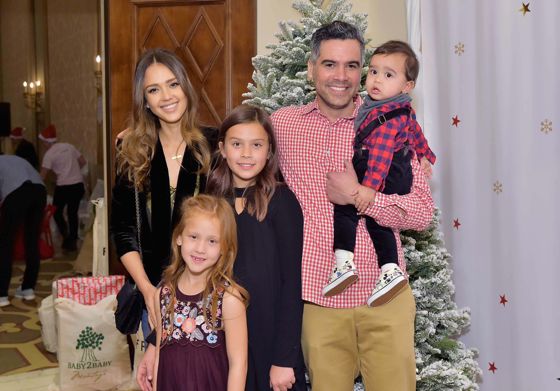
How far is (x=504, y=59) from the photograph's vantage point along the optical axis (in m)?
2.07

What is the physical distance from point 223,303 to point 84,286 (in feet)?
6.10

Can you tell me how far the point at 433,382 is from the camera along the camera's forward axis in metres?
1.93

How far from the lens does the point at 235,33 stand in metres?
2.93

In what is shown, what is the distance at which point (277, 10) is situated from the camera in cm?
295

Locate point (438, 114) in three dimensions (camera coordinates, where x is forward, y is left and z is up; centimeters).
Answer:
(249, -88, 45)

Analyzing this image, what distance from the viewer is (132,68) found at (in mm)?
2980

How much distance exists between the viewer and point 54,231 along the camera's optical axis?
343 cm

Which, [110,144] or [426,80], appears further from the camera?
[110,144]

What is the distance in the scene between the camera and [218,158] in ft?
5.35

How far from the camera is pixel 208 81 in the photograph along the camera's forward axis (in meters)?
2.99

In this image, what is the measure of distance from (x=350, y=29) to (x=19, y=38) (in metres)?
2.83

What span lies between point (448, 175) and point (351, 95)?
1074mm

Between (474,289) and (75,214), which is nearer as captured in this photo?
(474,289)

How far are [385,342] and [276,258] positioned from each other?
48cm

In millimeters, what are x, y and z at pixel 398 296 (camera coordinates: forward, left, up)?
(1570, -418, -355)

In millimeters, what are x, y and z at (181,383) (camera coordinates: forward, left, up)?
(1421, 314, -598)

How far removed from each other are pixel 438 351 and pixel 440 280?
303mm

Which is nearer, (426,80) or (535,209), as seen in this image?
(535,209)

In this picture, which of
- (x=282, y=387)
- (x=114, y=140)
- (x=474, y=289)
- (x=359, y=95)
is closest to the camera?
(x=282, y=387)

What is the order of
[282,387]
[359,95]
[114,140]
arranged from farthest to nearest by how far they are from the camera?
[114,140] → [359,95] → [282,387]

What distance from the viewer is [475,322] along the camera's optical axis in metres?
2.27

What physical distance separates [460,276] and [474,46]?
1178mm
